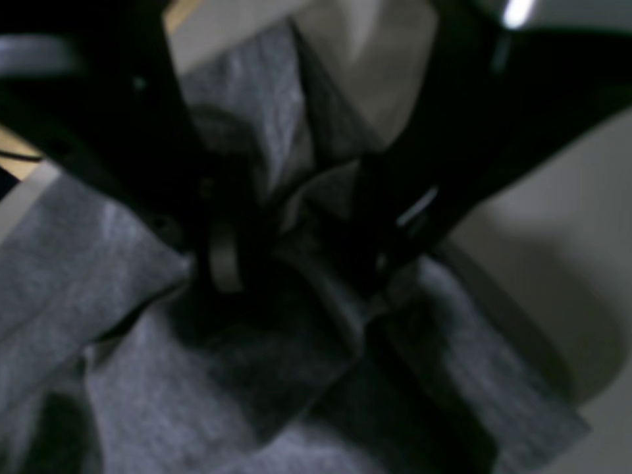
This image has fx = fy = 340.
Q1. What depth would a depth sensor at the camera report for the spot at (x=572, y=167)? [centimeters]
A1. 10.2 cm

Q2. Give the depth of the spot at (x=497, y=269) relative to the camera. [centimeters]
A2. 10.0 cm

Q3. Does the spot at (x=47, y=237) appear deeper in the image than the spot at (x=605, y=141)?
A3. yes

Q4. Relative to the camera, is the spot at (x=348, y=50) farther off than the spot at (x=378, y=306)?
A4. yes

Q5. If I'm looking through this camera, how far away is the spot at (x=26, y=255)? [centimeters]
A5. 14.7 cm

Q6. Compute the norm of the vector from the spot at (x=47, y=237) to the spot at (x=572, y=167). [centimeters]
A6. 19.4 cm

